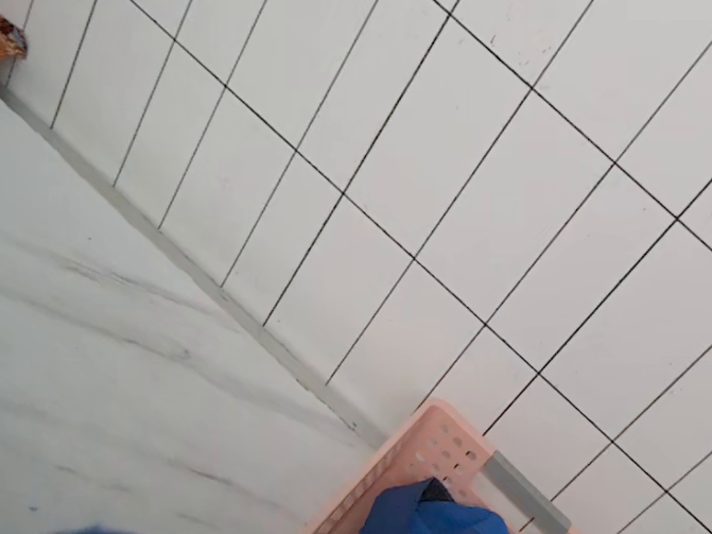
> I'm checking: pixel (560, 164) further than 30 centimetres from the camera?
yes
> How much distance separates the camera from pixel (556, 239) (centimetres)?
The z-distance from the camera to pixel (556, 239) is 53.0 centimetres.
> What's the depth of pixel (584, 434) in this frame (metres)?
Relative to the camera, pixel (584, 434) sits at a depth of 0.560 metres.
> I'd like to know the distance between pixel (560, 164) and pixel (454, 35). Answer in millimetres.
Straight-line distance, pixel (560, 164) to pixel (454, 35): 116 millimetres.
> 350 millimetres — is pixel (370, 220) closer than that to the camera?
no
